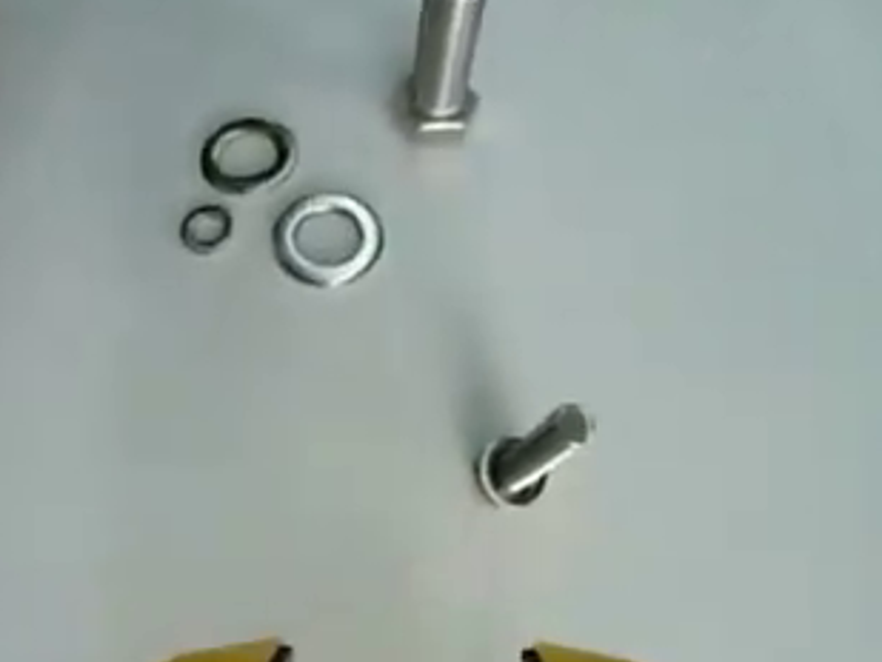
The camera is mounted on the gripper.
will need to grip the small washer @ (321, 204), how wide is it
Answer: 3.5 centimeters
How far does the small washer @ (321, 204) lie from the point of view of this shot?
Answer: 19.7 centimeters
